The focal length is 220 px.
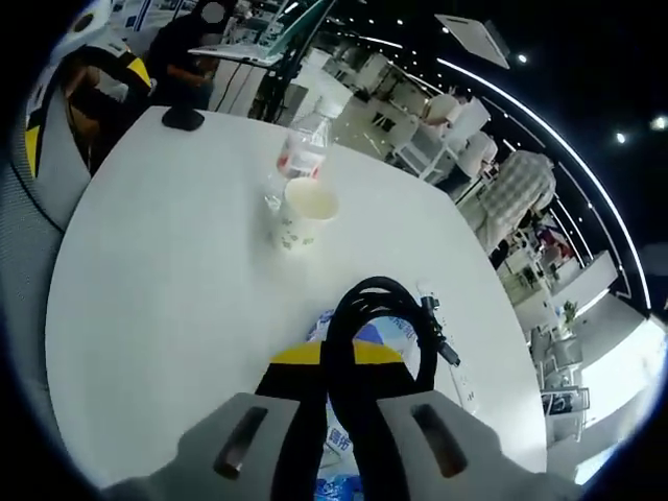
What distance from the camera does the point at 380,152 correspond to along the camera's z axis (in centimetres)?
345.7

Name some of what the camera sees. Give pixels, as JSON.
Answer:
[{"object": "coiled black cable", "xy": [374, 313]}]

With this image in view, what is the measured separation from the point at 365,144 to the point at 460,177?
1642mm

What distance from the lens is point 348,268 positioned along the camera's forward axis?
32.6 cm

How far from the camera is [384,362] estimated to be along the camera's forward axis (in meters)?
0.083

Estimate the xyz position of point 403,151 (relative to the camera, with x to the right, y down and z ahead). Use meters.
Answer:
(0.762, -1.092, 2.303)

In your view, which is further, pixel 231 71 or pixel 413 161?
pixel 413 161

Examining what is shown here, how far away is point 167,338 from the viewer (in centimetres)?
14.8

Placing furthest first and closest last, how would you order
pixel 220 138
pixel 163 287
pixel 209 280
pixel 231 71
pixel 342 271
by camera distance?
pixel 231 71 → pixel 220 138 → pixel 342 271 → pixel 209 280 → pixel 163 287

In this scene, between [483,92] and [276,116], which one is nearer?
[276,116]

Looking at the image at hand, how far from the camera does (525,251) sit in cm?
210.6

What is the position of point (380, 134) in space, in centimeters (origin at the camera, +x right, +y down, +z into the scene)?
(94.9, -246.9, 434.3)

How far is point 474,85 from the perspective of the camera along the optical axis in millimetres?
3542

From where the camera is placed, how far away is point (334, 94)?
5.214ft

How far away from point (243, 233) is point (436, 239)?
19.14 inches

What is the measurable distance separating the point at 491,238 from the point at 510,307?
3.949 ft

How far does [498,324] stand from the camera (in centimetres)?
49.2

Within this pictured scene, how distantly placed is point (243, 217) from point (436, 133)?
260.0cm
